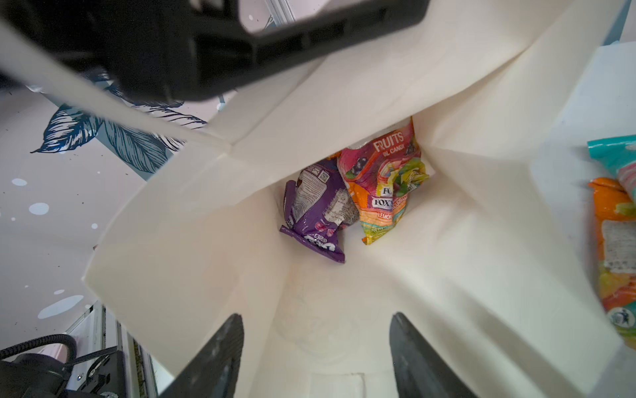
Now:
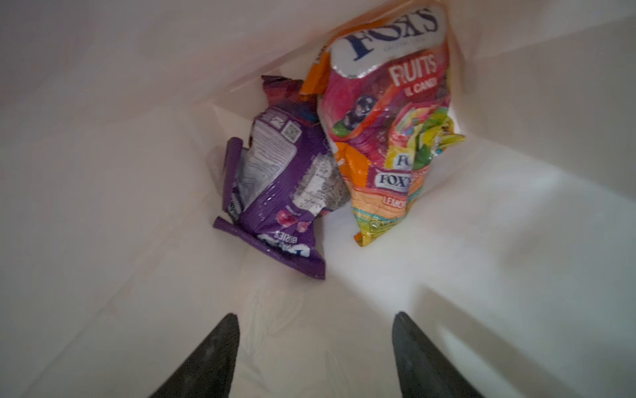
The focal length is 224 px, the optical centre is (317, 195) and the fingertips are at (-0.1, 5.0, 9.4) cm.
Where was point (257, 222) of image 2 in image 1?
[303, 228]
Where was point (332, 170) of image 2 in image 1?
[348, 199]
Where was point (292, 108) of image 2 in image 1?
[324, 163]
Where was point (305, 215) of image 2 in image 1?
[332, 224]
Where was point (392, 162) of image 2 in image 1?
[380, 192]
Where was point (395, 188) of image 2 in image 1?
[384, 207]
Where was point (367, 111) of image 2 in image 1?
[363, 165]
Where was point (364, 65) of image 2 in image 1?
[361, 143]
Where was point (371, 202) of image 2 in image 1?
[371, 217]
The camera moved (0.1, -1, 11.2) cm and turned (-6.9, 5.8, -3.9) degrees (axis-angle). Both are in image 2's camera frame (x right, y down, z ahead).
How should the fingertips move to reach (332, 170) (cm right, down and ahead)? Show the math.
In image 1: (348, 199)
Lens distortion: small
Corrected for the turn = (348, 199) rotated by (6.9, -5.8, 3.9) degrees = (326, 173)
Disparity in x = 326 - 332 = -6 px, too small to triangulate
Depth by eye: about 17.1 cm
Right of the camera = (x - centre x) * depth / focal length = (332 - 317) * 17.1 / 224 = 1.1 cm
Down from the camera = (y - centre y) * depth / focal length = (170 - 195) * 17.1 / 224 = -1.9 cm
From the fingertips = (right, down, depth) - fingertips = (1.1, -1.9, 17.1) - (-0.1, 5.0, 9.4) = (1.2, -6.9, 7.7) cm
Is that point where the fingertips would close? no
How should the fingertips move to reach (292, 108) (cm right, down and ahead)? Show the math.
In image 1: (324, 163)
Lens distortion: small
Corrected for the turn = (324, 163) rotated by (6.9, -5.8, 3.9) degrees = (304, 135)
Disparity in y = 135 - 108 = 27 px
Pixels from centre = 135 - 195 = -60 px
Depth = (focal length * move down - pixels from centre * move ahead) / disparity = (224 * (-1) - (-60) * 11.2) / 27 = (-224 - (-672)) / 27 = 448 / 27 = 16.6 cm
Right of the camera: about -1.9 cm
Down from the camera: about -6.1 cm
From the fingertips = (right, down, depth) - fingertips = (-1.9, -6.1, 16.6) - (-0.1, 5.0, 9.4) = (-1.8, -11.1, 7.2) cm
Is that point where the fingertips would close? no
